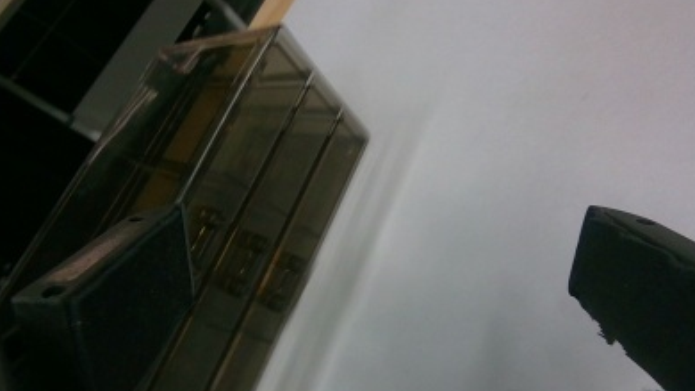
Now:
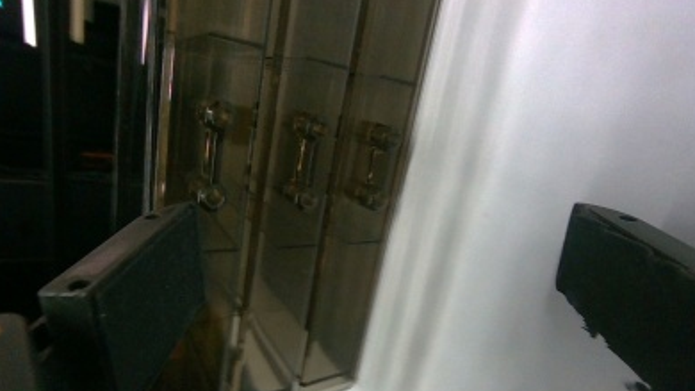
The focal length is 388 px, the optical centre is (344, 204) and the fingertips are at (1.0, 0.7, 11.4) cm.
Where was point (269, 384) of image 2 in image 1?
out of view
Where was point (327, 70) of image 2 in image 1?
[275, 213]
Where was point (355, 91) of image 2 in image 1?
[287, 231]
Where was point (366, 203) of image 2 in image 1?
[274, 307]
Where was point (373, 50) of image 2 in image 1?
[301, 210]
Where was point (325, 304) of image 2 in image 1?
[217, 389]
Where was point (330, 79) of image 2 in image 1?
[275, 219]
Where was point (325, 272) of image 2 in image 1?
[227, 360]
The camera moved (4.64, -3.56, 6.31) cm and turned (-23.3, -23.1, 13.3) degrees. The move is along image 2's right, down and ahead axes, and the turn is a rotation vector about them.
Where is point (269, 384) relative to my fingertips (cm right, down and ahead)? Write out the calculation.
Match in image 1: out of view, so can't triangulate
Estimated depth ≈ 17.2 cm
Right of the camera = (x - centre x) · depth / focal length = (269 - 344) · 17.2 / 388 = -3.3 cm
Down from the camera = (y - centre y) · depth / focal length = (384 - 204) · 17.2 / 388 = 8.0 cm
From the fingertips = (right, down, depth) - fingertips = (-3.3, 8.0, 17.2) - (1.0, 0.7, 11.4) = (-4.3, 7.3, 5.8) cm
Between the fingers? no
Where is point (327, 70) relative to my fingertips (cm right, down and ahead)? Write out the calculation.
Match in image 1: (275, 213)
Lens distortion: small
With the camera's turn undone = (275, 213) rotated by (23.3, 23.1, -13.3) degrees = (420, 44)
Disparity in x = 420 - 327 = 93 px
Pixels from centre = 420 - 344 = 76 px
Depth = (focal length · move right - pixels from centre · move ahead) / disparity = (388 · 4.64 - 76 · 6.31) / 93 = (1800.32 - 479.56) / 93 = 1320.76 / 93 = 14.2 cm
Right of the camera = (x - centre x) · depth / focal length = (327 - 344) · 14.2 / 388 = -0.6 cm
Down from the camera = (y - centre y) · depth / focal length = (70 - 204) · 14.2 / 388 = -4.9 cm
From the fingertips = (right, down, depth) - fingertips = (-0.6, -4.9, 14.2) - (1.0, 0.7, 11.4) = (-1.6, -5.6, 2.8) cm
Between the fingers? no
